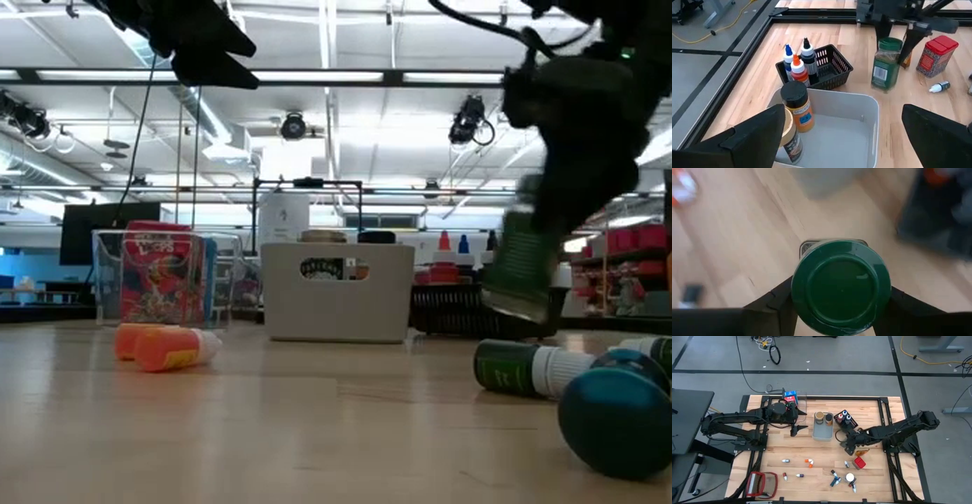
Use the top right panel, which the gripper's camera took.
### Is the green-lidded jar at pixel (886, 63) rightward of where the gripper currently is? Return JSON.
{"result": true}

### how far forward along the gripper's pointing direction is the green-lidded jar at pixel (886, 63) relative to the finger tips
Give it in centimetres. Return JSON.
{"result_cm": 26.0}

